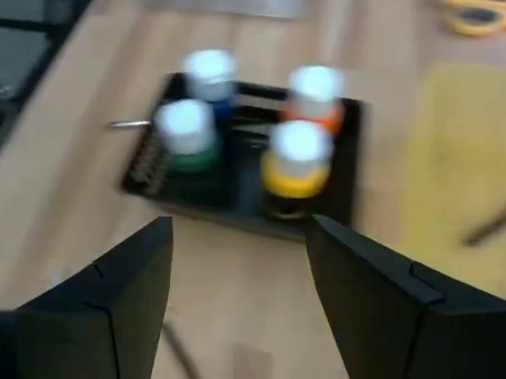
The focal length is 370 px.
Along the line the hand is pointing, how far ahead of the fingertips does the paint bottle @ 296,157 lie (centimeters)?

8.8 cm.

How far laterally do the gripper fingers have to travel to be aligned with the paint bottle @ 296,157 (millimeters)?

Right by 33 mm.

